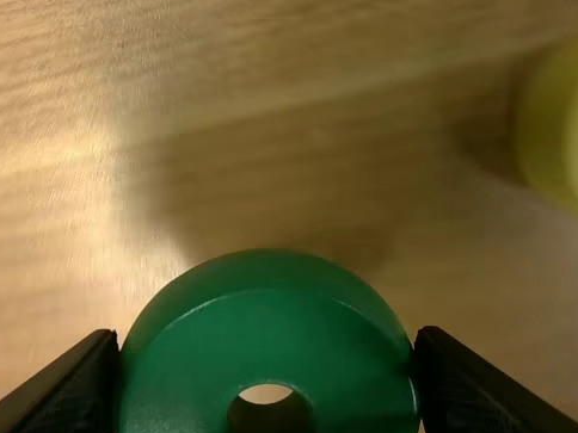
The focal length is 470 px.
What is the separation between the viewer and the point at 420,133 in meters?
0.120

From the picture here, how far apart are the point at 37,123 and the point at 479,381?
105mm

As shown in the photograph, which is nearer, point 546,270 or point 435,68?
point 435,68

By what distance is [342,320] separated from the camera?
3.15 inches

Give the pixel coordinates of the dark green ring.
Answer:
[190,382]

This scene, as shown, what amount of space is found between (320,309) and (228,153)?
5.3cm

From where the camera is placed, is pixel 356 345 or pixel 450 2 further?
pixel 450 2

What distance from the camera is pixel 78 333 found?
0.428 feet

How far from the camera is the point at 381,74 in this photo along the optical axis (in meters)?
0.113

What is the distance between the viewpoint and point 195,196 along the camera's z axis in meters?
0.119

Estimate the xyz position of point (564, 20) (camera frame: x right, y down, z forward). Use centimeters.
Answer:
(6.6, -4.7, 11.3)

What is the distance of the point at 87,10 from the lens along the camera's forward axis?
0.324 ft

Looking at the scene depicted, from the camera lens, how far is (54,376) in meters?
0.068

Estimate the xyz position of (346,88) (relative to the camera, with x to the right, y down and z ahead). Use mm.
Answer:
(14, -31, 113)

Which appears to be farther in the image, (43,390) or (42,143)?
(42,143)

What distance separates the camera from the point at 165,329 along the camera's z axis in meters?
0.077

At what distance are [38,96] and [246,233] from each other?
61 mm
